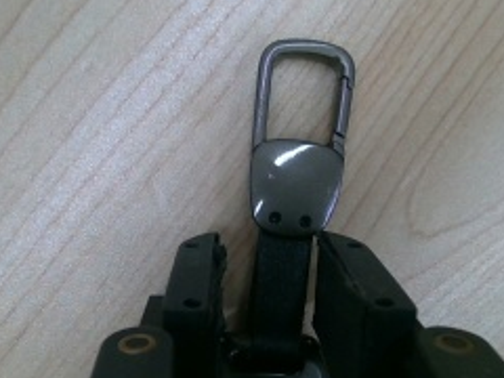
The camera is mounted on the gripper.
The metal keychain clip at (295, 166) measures 20 millimetres across.
